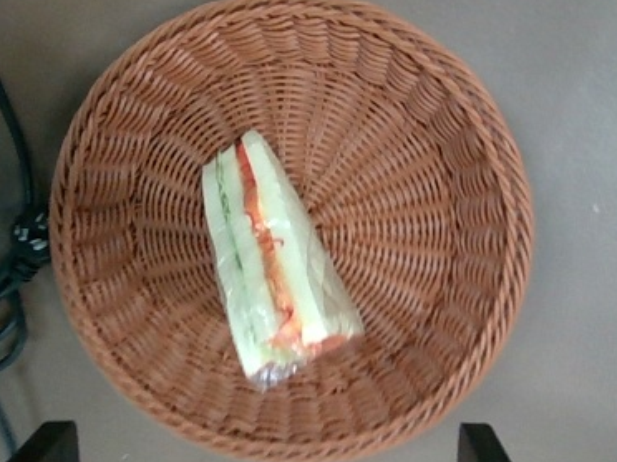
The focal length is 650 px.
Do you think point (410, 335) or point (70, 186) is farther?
point (410, 335)

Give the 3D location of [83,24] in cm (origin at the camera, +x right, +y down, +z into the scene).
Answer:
(-14.9, -13.8, 42.7)

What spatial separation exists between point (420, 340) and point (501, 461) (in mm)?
308

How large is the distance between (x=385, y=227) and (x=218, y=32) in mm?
159

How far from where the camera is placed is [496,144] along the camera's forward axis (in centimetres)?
36.5

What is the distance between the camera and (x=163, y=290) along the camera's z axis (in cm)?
44.5

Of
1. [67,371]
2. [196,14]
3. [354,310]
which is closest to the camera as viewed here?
[196,14]

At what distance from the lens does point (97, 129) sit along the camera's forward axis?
1.280ft

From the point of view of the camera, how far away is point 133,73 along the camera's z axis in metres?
0.375

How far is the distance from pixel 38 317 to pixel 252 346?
22.0cm

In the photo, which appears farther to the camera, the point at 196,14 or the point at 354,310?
the point at 354,310

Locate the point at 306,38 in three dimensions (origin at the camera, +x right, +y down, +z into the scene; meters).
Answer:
(-0.001, -0.115, 0.382)

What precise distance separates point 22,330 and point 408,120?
12.26 inches

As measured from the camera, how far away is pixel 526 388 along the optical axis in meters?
0.449

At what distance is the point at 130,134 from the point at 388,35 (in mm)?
174

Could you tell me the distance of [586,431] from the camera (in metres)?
0.451

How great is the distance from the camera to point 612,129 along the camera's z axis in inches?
16.11

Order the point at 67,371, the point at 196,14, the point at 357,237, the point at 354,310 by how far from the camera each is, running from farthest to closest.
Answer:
the point at 67,371
the point at 357,237
the point at 354,310
the point at 196,14

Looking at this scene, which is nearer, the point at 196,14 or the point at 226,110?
the point at 196,14

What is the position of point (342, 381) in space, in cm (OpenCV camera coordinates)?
(2.3, 10.3, 44.2)

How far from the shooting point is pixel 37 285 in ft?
1.535

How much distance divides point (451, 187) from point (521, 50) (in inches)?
3.84

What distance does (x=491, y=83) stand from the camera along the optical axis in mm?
410
